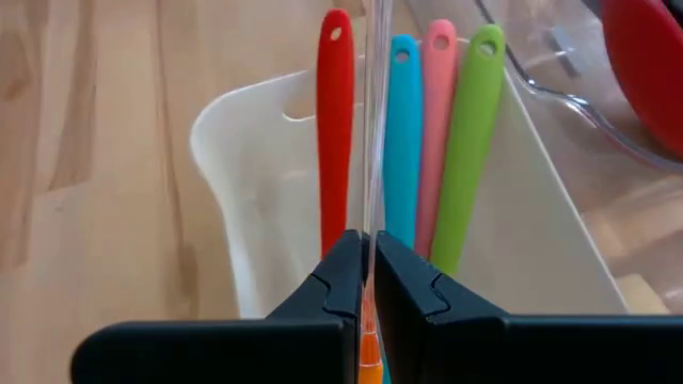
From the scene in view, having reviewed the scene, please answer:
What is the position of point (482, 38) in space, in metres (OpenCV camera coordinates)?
(0.060, -0.063, 0.145)

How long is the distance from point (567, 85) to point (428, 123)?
0.487 feet

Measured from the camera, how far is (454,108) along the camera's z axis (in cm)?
15.0

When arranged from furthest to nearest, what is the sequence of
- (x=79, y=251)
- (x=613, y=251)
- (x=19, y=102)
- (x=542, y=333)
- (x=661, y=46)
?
(x=19, y=102) > (x=79, y=251) > (x=613, y=251) > (x=661, y=46) > (x=542, y=333)

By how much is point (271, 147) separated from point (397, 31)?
148 mm

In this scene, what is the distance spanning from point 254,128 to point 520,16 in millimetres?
223

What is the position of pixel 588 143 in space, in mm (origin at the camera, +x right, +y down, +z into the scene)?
(157, -29, 218)

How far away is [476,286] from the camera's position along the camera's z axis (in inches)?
6.93

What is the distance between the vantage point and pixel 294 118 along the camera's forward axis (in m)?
0.179

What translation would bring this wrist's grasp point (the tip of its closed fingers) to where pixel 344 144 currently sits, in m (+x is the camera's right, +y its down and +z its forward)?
(-0.009, -0.038, 0.044)

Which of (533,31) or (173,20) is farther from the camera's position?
(173,20)

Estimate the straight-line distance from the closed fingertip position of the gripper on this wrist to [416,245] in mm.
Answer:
51

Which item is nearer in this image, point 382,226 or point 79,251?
point 382,226

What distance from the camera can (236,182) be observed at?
0.184 metres

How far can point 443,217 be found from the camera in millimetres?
152

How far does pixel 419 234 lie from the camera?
0.505ft

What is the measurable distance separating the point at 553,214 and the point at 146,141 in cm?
25.6

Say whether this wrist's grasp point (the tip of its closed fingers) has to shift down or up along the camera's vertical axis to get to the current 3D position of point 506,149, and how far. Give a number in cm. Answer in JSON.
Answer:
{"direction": "up", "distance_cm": 3.5}

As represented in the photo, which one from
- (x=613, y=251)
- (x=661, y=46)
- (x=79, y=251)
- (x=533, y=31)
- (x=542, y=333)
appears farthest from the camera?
(x=533, y=31)

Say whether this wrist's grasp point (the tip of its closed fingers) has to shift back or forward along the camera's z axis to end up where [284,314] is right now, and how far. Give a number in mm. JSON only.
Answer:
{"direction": "back", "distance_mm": 50}

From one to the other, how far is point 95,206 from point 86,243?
1.02 inches

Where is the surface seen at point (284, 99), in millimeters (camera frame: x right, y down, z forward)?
(-27, -43, 169)

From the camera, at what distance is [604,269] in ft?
0.375

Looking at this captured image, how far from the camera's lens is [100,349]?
0.034m

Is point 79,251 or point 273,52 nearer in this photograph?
point 79,251

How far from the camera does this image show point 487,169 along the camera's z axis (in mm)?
162

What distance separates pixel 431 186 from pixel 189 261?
15.5 centimetres
